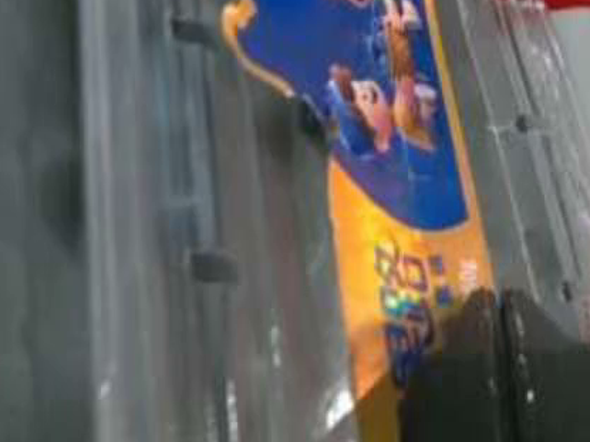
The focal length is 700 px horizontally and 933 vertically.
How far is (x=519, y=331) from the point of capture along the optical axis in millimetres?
127

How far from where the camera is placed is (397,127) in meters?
0.157

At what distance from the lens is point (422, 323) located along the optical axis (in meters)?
0.139

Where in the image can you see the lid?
(330,120)

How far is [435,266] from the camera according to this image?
0.143 meters
